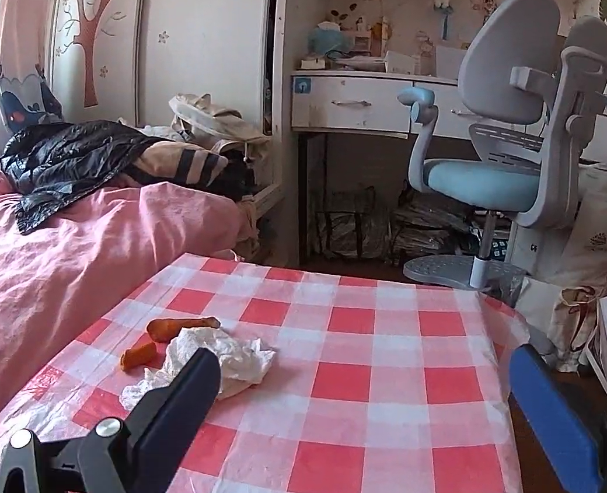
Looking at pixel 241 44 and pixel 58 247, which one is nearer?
pixel 58 247

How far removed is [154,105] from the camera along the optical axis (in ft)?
4.225

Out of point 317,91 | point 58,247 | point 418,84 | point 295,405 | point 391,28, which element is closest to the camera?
point 295,405

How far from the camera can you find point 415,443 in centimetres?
26.2

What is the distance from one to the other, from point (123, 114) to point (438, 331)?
146.2 cm

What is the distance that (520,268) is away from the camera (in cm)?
104.3

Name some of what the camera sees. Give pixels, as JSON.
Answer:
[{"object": "tissue", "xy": [224, 356]}]

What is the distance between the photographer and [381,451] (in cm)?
25.9

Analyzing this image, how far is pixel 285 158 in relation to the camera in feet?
4.007

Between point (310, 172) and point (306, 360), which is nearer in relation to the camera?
point (306, 360)

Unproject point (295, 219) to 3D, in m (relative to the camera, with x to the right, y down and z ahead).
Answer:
(-0.035, -0.107, 1.442)

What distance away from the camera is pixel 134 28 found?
1155 millimetres

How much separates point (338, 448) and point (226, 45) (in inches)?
50.32

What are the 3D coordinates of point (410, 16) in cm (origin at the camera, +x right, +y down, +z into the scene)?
(44.9, -107.6, 136.4)

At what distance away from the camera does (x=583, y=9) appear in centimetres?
100.7

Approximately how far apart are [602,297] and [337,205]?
1.131m

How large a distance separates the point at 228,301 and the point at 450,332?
296 mm

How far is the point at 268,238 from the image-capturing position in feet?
4.200
